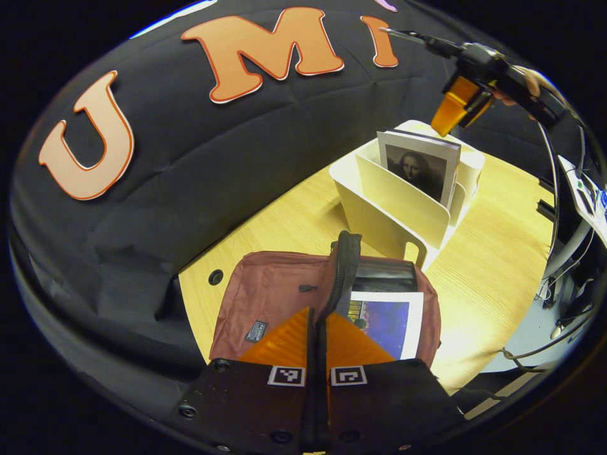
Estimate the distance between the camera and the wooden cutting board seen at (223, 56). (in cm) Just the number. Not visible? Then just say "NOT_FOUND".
NOT_FOUND

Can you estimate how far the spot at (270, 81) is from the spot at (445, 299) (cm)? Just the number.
63.2

